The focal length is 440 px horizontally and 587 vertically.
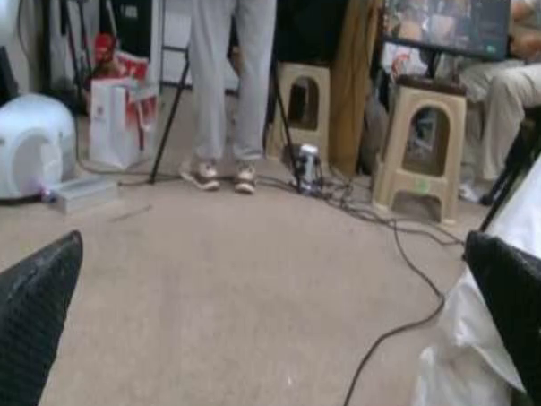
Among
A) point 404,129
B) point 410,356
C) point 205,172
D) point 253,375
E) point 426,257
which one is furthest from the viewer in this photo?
point 404,129

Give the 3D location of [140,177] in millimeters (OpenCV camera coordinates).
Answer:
(-558, -82, 1836)

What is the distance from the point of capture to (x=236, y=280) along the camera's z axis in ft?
4.075

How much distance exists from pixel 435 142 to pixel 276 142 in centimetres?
79.9

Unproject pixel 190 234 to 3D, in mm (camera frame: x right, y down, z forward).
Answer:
(-271, 79, 1448)

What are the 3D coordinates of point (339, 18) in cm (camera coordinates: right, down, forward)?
(35.8, -72.9, 240.9)

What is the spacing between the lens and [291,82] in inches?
94.75

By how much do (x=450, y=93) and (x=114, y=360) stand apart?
168.5 cm

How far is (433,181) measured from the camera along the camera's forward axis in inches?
80.73

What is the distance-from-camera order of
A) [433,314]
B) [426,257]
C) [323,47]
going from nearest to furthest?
1. [433,314]
2. [426,257]
3. [323,47]

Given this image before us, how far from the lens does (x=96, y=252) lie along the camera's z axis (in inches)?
48.06

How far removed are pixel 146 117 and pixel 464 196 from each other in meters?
1.666

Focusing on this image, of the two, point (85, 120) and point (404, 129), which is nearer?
point (404, 129)

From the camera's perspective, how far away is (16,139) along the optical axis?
132.1 cm

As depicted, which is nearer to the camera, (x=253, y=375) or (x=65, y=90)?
(x=253, y=375)

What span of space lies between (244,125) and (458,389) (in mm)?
1356

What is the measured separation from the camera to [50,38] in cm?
239.6

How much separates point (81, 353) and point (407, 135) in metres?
1.616

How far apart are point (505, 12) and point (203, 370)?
1.958m

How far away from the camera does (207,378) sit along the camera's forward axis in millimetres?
874

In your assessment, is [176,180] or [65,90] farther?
[65,90]

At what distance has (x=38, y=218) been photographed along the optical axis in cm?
133.4

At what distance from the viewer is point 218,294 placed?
1.156 meters
